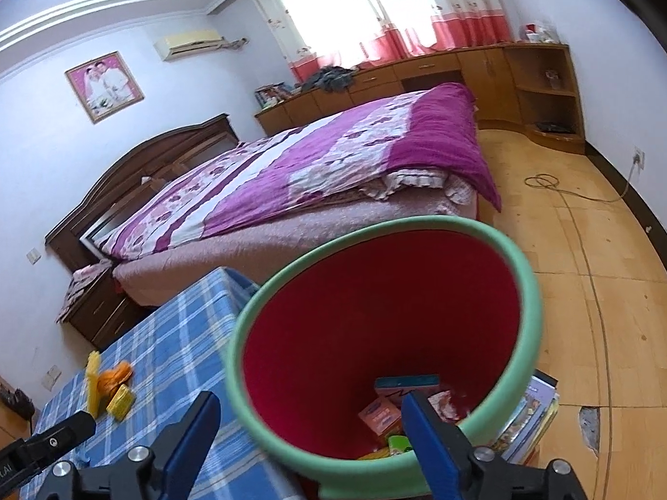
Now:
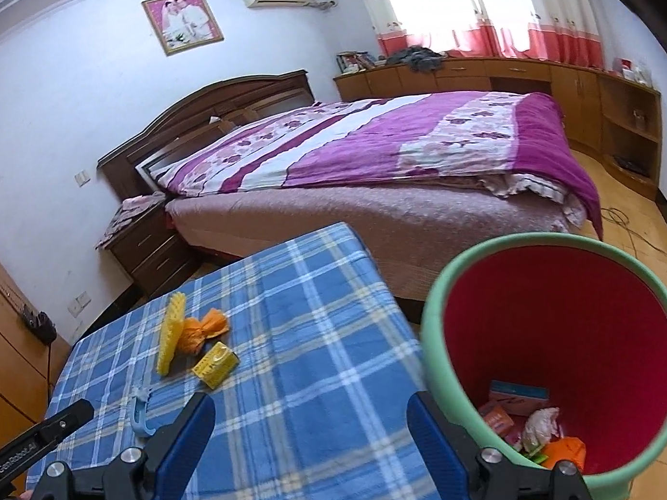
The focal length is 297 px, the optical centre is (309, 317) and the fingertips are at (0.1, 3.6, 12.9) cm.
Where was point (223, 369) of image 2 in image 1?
[125, 404]
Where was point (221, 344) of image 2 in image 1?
[124, 386]
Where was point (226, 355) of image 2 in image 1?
[124, 393]
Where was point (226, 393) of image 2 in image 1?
[127, 422]
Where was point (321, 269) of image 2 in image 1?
[194, 312]
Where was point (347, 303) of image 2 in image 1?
[204, 337]
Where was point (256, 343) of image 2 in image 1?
[147, 381]
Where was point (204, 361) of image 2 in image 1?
[112, 400]
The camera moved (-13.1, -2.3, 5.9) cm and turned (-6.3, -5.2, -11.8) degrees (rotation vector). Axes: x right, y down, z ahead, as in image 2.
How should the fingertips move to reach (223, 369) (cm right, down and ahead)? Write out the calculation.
Match in image 1: (125, 404)
Lens distortion: too large to triangulate
Depth ≈ 27.2 cm
Right of the camera ≈ -8.2 cm
Down from the camera ≈ 4.9 cm
From the fingertips = (right, down, depth) - fingertips = (-8.2, 4.9, 27.2) - (0.1, 3.6, 12.9) = (-8.3, 1.3, 14.3) cm
Is that point where the fingertips would close? no
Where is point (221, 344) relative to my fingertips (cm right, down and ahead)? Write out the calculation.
Match in image 1: (124, 386)
Lens distortion: too large to triangulate
Depth ≈ 28.4 cm
Right of the camera ≈ -8.7 cm
Down from the camera ≈ 2.6 cm
From the fingertips = (right, down, depth) - fingertips = (-8.7, 2.6, 28.4) - (0.1, 3.6, 12.9) = (-8.8, -1.0, 15.5) cm
Is that point where the fingertips would close? no
